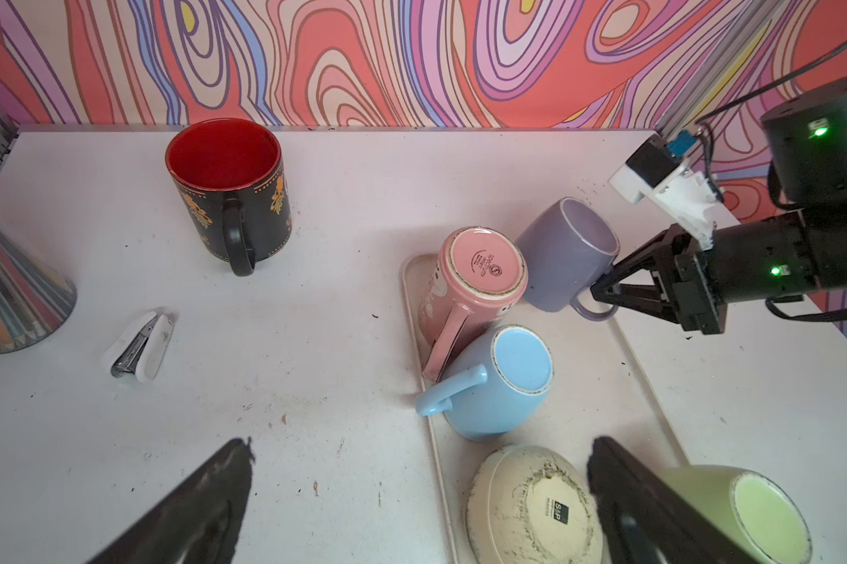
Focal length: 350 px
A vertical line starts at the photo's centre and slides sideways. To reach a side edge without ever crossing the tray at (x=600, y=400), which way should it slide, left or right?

Left

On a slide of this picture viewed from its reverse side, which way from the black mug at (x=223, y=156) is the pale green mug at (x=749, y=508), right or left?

Left

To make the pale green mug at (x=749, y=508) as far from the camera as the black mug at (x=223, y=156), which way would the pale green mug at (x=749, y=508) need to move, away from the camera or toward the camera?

Away from the camera

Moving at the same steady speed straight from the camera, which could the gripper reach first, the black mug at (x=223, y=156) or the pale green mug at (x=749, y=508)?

The pale green mug

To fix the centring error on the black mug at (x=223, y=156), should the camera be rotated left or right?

Left

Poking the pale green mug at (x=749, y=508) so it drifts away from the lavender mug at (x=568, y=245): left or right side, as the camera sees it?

Left

